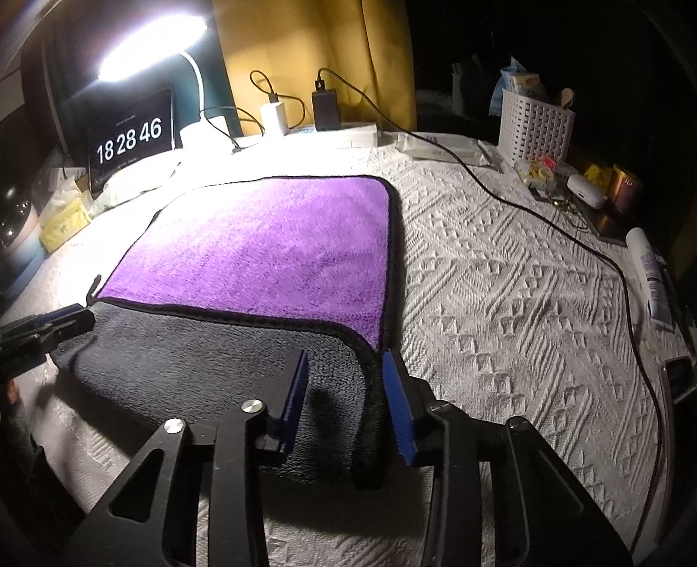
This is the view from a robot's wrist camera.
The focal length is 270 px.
> How far from the spot at (469,73) is the spot at (311,428), in cm?
about 51.0 cm
> Between the spot at (295,434) and the spot at (392,245), which is nearer the lens?
the spot at (295,434)
> So how far away from us is the spot at (469,73) in this picture, in cm?
about 30.5 cm
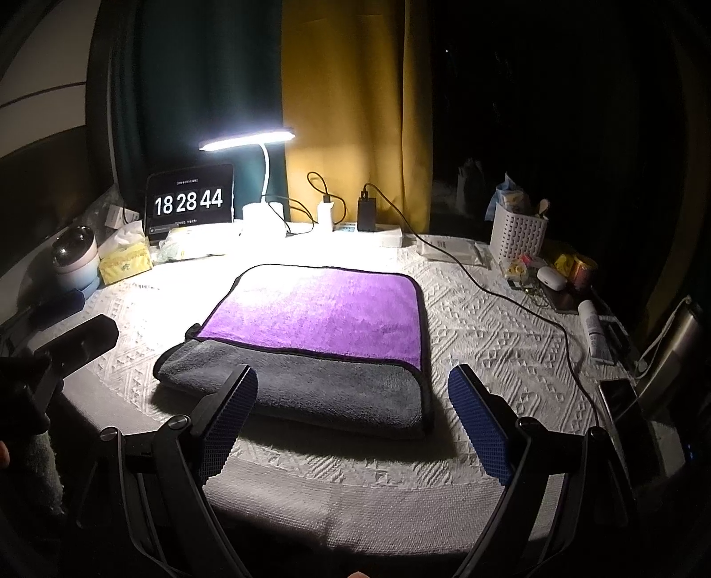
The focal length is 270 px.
> How far from the spot at (144,368) is the spot at (318,230), in cm?
about 42.7 cm
> Between the spot at (144,368) and the spot at (237,451), which is nearer the lens?
the spot at (237,451)
> So how far away from us is the spot at (318,230) in this picture, in cm?
about 57.0 cm
